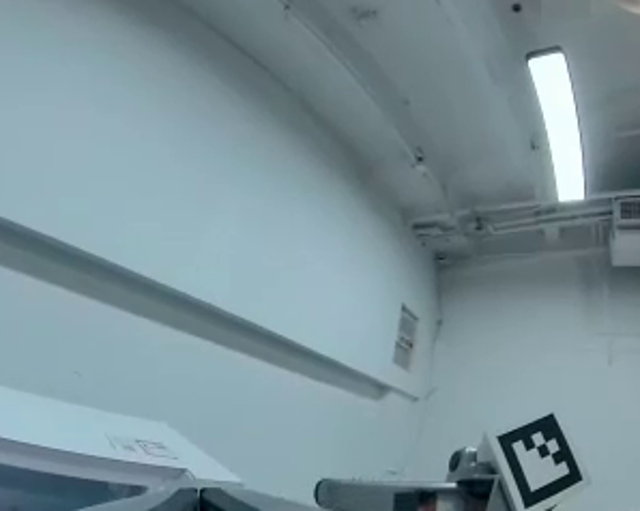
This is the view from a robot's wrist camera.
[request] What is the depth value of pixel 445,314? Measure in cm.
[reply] 372.3 cm
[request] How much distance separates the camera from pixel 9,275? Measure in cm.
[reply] 89.8 cm
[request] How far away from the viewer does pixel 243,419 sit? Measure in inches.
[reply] 66.8 in
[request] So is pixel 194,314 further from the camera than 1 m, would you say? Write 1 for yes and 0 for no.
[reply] 1
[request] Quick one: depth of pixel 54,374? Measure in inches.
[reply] 37.7 in
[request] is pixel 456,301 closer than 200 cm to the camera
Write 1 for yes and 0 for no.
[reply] 0
